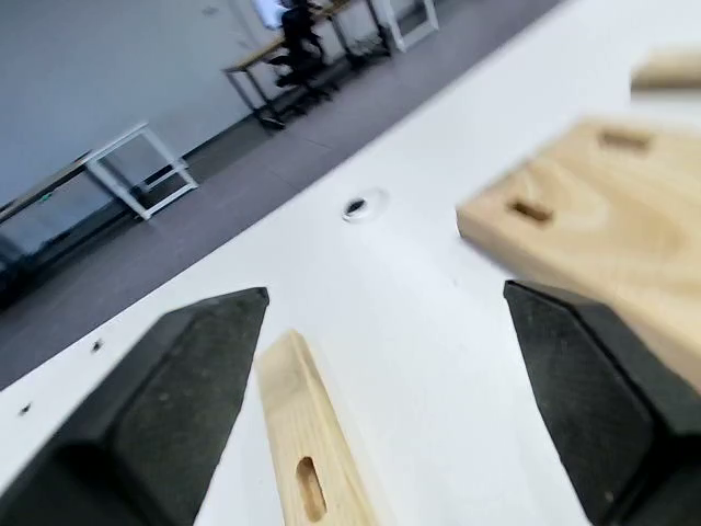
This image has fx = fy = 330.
What distance separates the spot at (411, 462) from the camera (mm)?
178

Distance, the loose leg at (308, 470) to the spot at (475, 239) (mm)?
205

What is the true 3D distance from the spot at (269, 373) to the spot at (630, 292) (mm)?
226

Which is the closer of the two, the loose leg at (308, 470) or the spot at (475, 239)?
loose leg at (308, 470)

